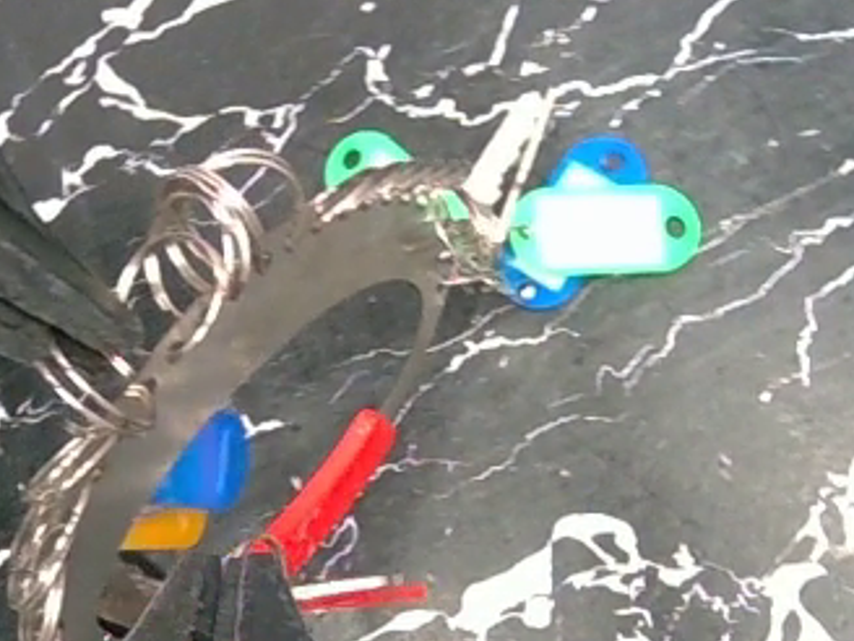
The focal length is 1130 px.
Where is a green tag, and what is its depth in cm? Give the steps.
Position in the image: (600, 233)
Endpoints: (603, 188), (607, 274)
Apparent size = sqrt((607 - 603)^2 + (274 - 188)^2) = 86 px
Actual size: about 2.1 cm
Depth = focal length * actual size / apparent size = 1130 * 2.1 / 86 = 27.6 cm
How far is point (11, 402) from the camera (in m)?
0.350
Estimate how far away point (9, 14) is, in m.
0.365
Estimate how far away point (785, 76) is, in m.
0.279
